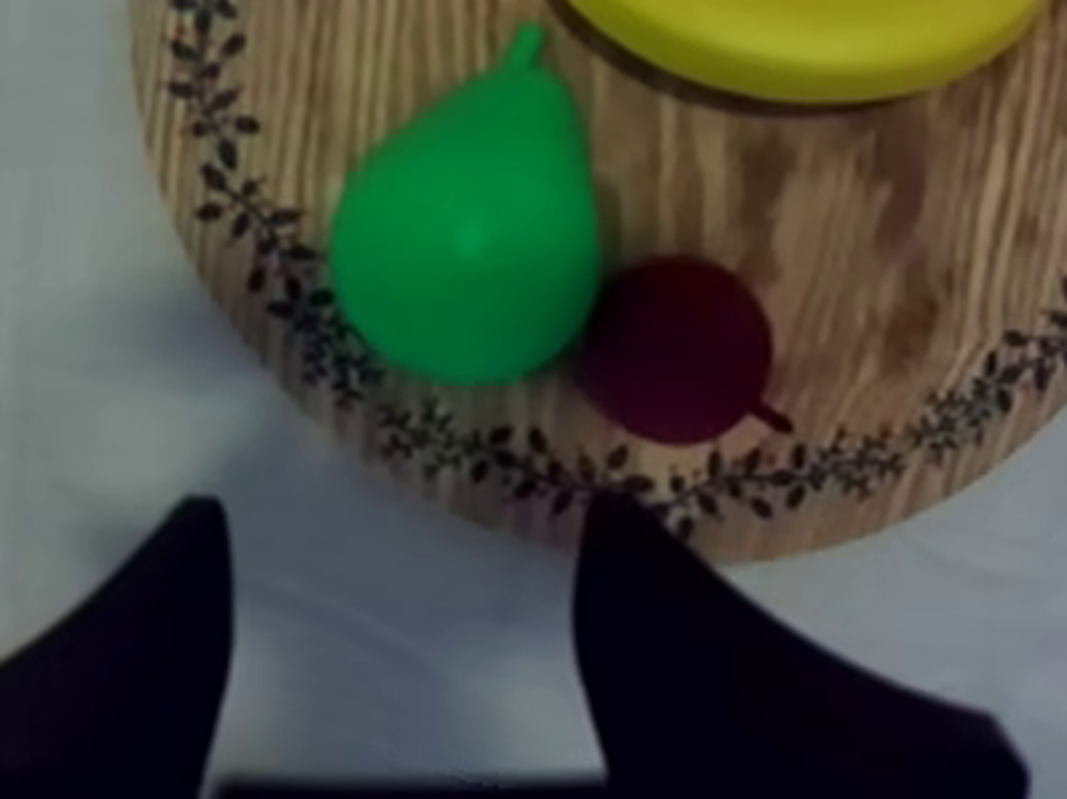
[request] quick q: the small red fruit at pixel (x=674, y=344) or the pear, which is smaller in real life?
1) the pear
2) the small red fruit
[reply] 2
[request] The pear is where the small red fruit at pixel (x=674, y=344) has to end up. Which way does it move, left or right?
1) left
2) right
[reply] 1
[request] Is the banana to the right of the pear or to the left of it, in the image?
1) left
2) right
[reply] 2
